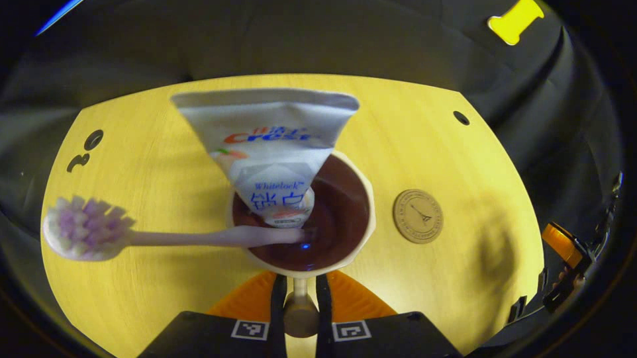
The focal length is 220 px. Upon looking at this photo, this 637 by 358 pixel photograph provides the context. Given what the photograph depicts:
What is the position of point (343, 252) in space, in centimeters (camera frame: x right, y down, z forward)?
(1.4, 4.6, 11.0)

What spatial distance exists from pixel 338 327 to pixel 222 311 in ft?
0.179

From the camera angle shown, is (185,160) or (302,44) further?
(302,44)

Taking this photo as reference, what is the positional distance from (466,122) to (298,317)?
601 mm

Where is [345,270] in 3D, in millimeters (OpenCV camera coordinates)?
(34, 125, 231)

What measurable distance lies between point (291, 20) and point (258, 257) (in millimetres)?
352

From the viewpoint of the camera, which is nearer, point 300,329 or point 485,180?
point 300,329

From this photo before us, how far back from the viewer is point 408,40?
30.7 centimetres

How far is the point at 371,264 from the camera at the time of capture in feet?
0.788

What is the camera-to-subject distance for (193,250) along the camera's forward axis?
0.672 feet

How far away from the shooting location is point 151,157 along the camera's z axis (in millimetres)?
246

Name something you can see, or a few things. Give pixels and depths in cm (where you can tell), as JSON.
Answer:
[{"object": "round brown coaster", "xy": [418, 216], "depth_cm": 28.5}, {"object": "toothbrush", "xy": [146, 236]}, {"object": "toothpaste tube", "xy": [271, 149]}, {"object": "cup", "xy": [304, 222]}, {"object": "counter", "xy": [146, 301]}]

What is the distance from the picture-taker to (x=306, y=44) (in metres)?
0.303

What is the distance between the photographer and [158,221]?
209 mm

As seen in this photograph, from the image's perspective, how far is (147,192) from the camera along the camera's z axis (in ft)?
0.727

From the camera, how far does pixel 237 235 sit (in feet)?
0.307

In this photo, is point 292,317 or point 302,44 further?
point 302,44

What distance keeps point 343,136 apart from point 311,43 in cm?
20.1
